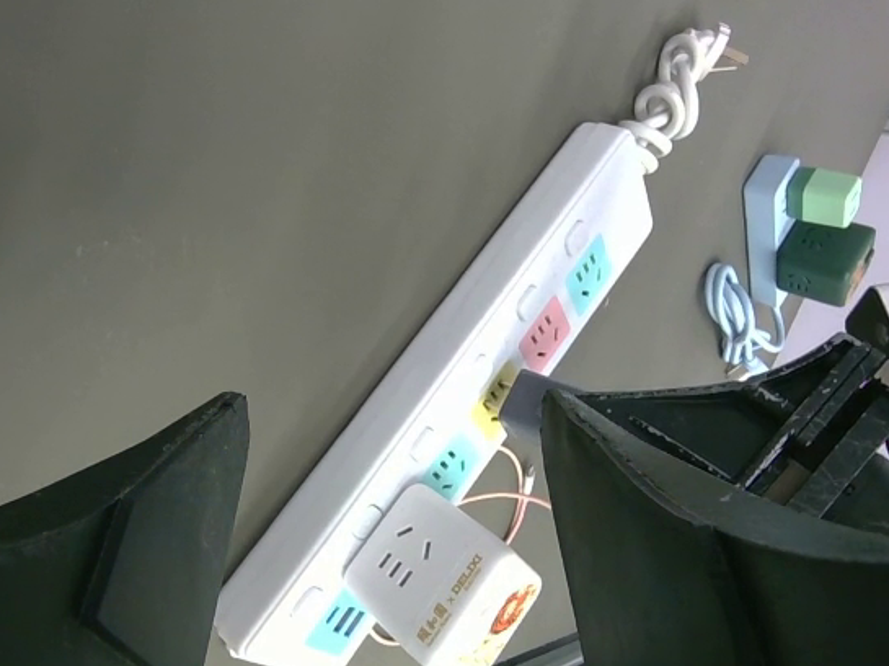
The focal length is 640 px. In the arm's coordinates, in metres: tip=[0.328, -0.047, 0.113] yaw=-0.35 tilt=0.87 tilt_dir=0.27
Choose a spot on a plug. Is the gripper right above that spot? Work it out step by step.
Plug: pixel (447, 588)
Going straight down, the gripper lands at: (195, 298)
Gap right in the image ~ 0.051 m
Gap up in the image ~ -0.112 m
Image right, in the arm's axes = (cos(yaw), sin(yaw)) = (cos(-0.35), sin(-0.35)) = (0.939, -0.343)
Image up, in the arm's axes = (-sin(yaw), cos(yaw)) = (0.343, 0.939)
Move = gap right * image right + gap up * image up = 0.051 * (0.939, -0.343) + (-0.112) * (0.343, 0.939) = (0.009, -0.123) m
Target = tip + move = (0.328, -0.047) + (0.009, -0.123) = (0.337, -0.170) m
Distance to move = sqrt(0.009**2 + (-0.123)**2) = 0.123 m
Lined up (within 0.02 m)? 0.123 >= 0.02, so no
